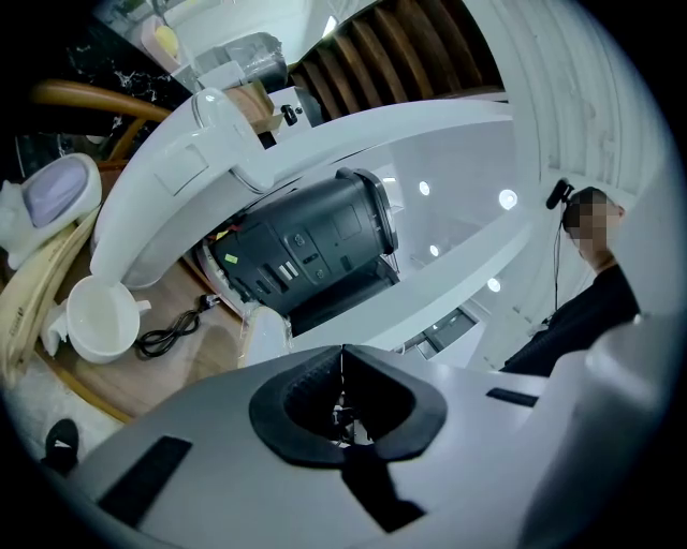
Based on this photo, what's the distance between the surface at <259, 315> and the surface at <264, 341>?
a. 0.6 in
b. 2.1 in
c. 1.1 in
b
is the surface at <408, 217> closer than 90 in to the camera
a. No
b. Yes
a
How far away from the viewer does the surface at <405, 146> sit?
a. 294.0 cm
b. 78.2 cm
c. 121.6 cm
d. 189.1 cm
a
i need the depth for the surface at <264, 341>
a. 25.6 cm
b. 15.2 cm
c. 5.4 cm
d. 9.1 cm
a
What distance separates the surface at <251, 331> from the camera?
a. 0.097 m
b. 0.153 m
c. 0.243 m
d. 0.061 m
c
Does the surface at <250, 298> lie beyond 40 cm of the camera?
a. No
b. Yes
b
